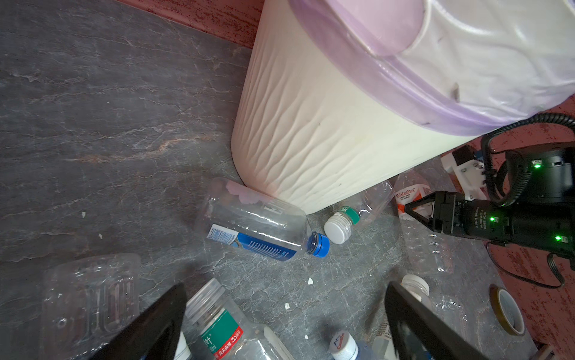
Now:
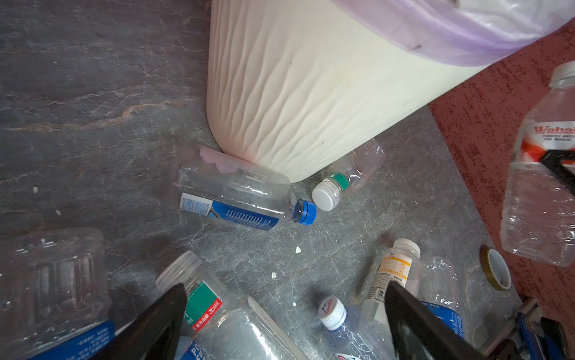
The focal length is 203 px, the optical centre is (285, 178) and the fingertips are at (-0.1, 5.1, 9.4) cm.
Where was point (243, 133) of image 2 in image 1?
[267, 170]
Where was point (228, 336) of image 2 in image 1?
out of view
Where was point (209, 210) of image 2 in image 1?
[233, 240]
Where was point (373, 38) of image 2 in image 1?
[391, 115]
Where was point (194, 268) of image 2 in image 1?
[218, 297]
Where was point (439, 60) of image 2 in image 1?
[444, 132]
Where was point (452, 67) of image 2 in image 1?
[455, 136]
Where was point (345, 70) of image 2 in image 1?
[365, 134]
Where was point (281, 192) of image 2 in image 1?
[297, 224]
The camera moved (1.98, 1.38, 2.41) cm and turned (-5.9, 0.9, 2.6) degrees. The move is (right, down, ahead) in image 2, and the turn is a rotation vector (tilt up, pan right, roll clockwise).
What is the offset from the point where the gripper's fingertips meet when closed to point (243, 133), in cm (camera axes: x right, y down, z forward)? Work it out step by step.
In image 1: (267, 170)
Lens distortion: small
Without the rotation = (267, 170) rotated by (5.9, -0.9, -2.6) degrees = (263, 150)
Disparity in x = 263 - 243 = 20 px
Pixels from centre = 263 - 285 = -22 px
Depth = (focal length × move right - pixels from centre × move ahead) / disparity = (203 × 1.98 - (-22) × 2.41) / 20 = (401.94 - (-53.02)) / 20 = 454.96 / 20 = 22.7 cm
Right of the camera ≈ -4.7 cm
Down from the camera ≈ -4.8 cm
Offset = (right, down, depth) - fingertips = (-4.7, -4.8, 22.7) - (-0.1, 5.1, 9.4) = (-4.6, -9.9, 13.3) cm
Between the fingers? no
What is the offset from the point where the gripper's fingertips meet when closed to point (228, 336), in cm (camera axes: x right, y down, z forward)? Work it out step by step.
In image 1: out of view, so can't triangulate
Estimated depth ≈ 19.1 cm
Right of the camera ≈ -5.3 cm
Down from the camera ≈ 13.9 cm
Offset = (right, down, depth) - fingertips = (-5.3, 13.9, 19.1) - (-0.1, 5.1, 9.4) = (-5.2, 8.8, 9.7) cm
Between the fingers? no
